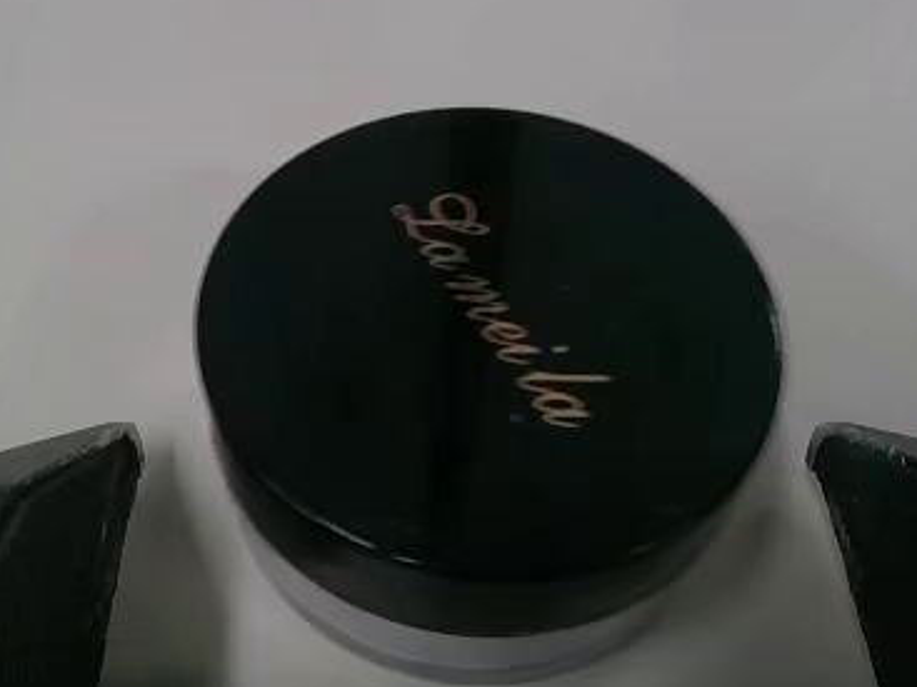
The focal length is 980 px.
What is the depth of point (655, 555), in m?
0.078
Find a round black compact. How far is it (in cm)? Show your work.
Position in the image: (485, 338)
Edge pixels: (228, 229), (708, 532)
Apparent size = √((708 − 228)² + (532 − 229)²) = 568 px
True size ≈ 4.9 cm
Distance from the camera = focal length × true size ÷ apparent size = 980 × 4.9 ÷ 568 = 8.5 cm
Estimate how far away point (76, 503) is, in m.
0.080
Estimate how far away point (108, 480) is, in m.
0.087
